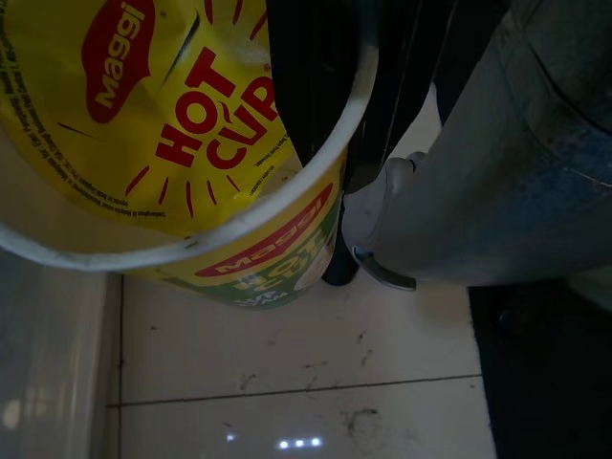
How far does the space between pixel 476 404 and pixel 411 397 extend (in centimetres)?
9.8

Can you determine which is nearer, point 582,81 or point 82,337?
point 582,81

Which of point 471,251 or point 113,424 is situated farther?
point 113,424

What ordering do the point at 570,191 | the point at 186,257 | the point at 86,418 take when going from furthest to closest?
the point at 86,418 > the point at 570,191 > the point at 186,257

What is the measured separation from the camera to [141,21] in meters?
0.097

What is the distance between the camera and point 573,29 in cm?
9.7

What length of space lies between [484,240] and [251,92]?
0.386 ft

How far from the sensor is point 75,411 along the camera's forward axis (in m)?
0.479

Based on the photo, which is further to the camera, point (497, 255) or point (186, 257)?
point (497, 255)

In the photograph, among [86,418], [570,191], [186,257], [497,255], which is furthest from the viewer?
[86,418]

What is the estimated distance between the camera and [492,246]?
6.59 inches

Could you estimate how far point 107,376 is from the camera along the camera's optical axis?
1.712ft

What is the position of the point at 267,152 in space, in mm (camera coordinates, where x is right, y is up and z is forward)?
(-12, 27, 121)

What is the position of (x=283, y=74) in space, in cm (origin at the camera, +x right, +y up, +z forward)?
(-0.4, 2.9, 6.8)

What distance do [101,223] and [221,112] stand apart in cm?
5.0

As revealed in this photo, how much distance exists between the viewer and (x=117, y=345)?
580 mm

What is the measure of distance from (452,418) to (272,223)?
61.2cm

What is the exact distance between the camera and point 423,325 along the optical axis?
590 mm

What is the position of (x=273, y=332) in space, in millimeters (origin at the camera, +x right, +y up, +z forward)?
(-50, -148, 588)

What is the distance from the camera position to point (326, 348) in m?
0.584

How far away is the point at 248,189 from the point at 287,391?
1.693 feet

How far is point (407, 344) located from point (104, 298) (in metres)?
0.446

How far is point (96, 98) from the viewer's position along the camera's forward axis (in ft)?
0.323
